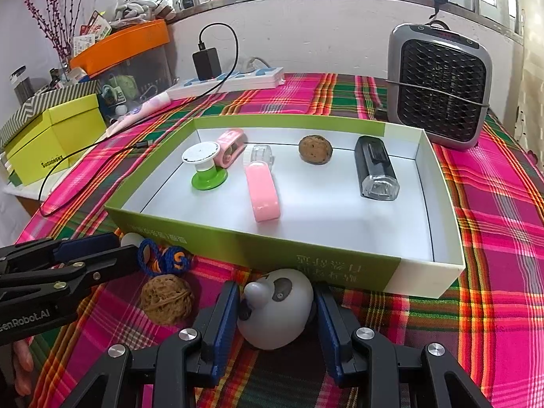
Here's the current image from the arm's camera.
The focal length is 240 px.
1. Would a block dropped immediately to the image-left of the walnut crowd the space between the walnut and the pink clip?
no
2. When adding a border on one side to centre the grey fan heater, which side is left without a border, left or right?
left
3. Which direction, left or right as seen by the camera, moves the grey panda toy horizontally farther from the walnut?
right
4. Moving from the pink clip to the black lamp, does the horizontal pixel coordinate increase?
yes
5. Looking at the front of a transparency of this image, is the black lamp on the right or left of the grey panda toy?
right
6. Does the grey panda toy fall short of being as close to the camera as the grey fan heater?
no
